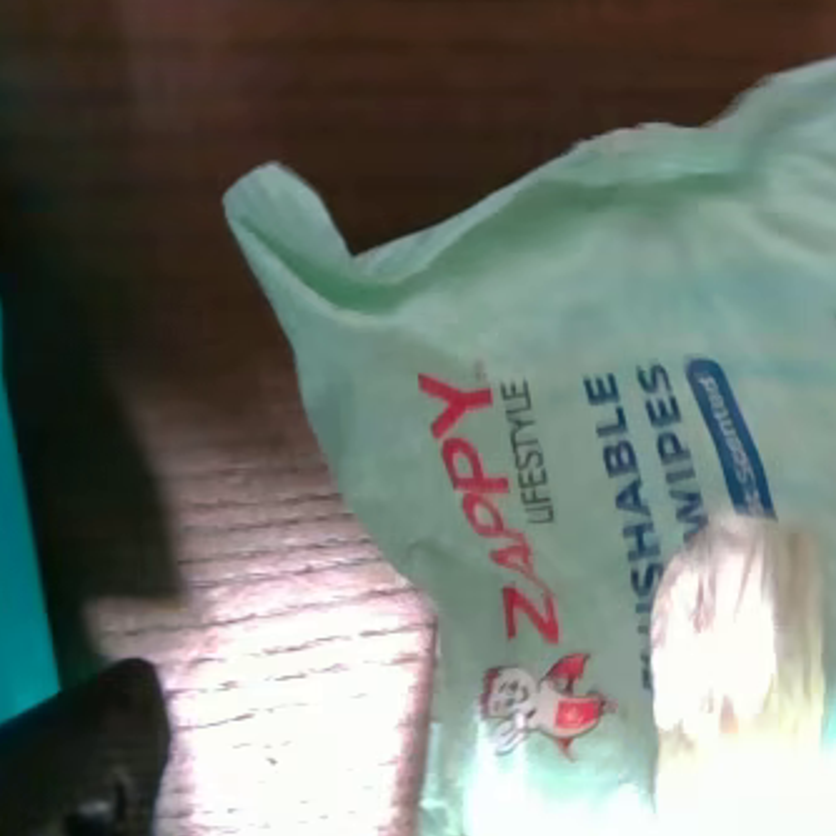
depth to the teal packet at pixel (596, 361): 3 inches
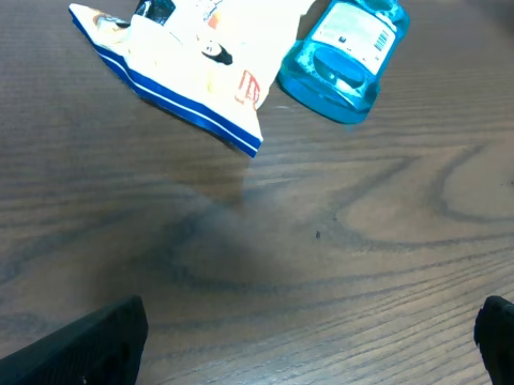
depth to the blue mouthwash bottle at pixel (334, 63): 10 inches
